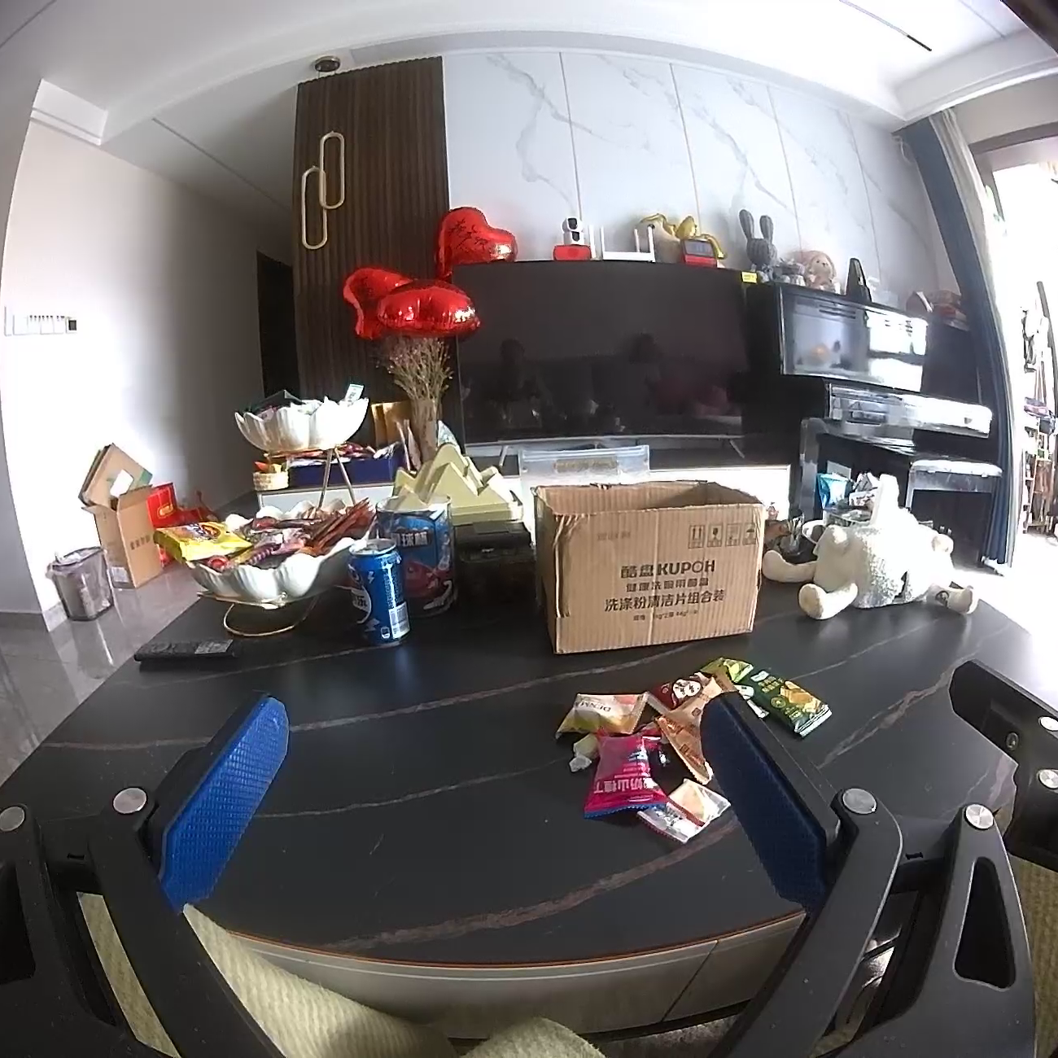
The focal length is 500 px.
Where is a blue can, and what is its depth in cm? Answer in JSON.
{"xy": [378, 591], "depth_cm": 52.5}
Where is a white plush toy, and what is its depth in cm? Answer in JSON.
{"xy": [878, 561], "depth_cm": 50.2}
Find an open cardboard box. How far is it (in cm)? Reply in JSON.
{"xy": [649, 566], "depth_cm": 47.5}
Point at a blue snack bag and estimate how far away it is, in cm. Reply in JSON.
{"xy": [417, 545], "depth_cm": 58.6}
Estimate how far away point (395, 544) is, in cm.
54.3
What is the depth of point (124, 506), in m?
1.814
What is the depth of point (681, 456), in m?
1.740
